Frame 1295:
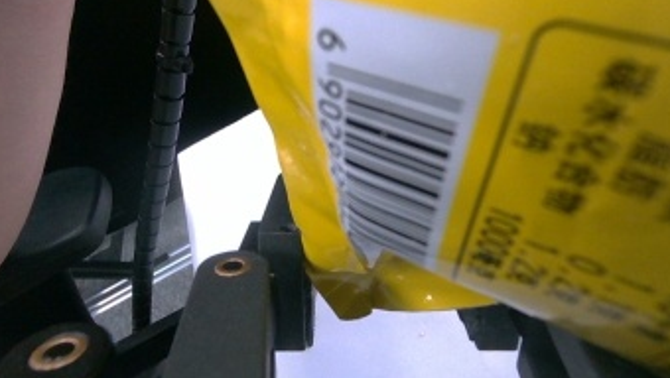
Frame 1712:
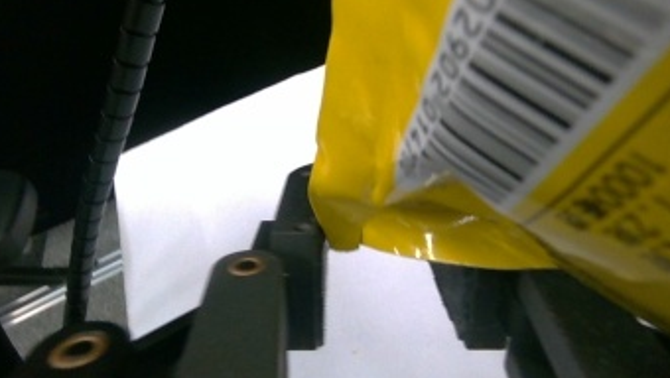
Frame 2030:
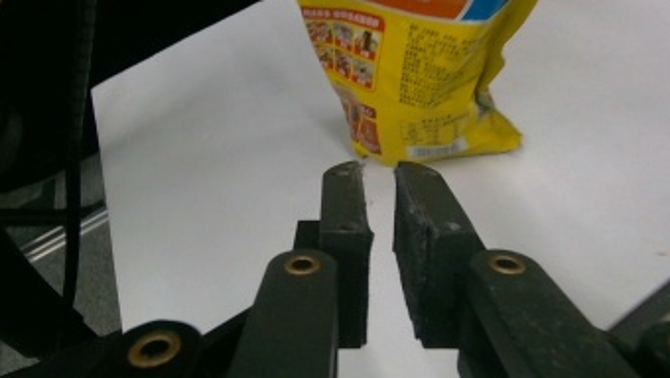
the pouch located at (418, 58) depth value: 7.4 inches
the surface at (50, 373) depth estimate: 11.7 inches
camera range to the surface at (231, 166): 11.7 inches
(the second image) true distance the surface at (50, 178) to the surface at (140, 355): 46.8 inches
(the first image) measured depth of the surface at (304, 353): 8.7 inches
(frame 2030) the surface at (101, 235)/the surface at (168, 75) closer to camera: the surface at (168, 75)
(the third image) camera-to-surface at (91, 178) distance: 54.6 inches
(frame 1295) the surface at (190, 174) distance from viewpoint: 14.3 inches
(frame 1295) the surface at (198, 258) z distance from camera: 11.7 inches
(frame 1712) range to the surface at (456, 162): 2.5 inches
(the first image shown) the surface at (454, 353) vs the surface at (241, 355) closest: the surface at (241, 355)
